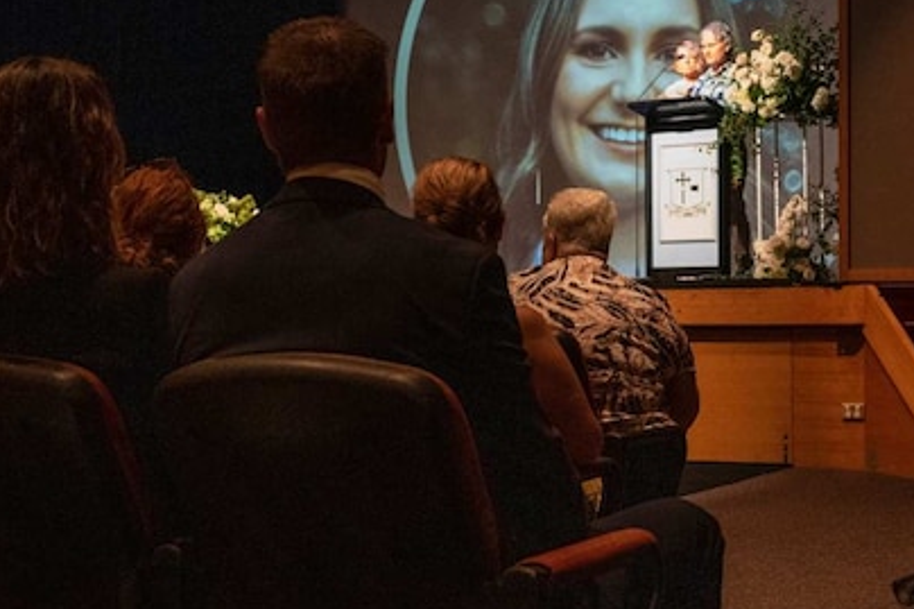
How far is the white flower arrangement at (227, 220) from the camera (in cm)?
581.2
